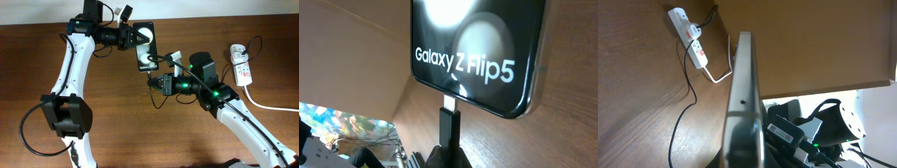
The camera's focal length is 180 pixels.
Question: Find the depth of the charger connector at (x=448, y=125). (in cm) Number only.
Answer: 8.7

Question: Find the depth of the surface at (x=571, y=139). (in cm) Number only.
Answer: 26.5

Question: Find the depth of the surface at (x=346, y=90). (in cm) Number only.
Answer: 75.9

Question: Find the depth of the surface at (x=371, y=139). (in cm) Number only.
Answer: 229.3

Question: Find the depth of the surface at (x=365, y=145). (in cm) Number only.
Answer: 227.9

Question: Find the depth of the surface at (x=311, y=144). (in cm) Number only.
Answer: 26.4

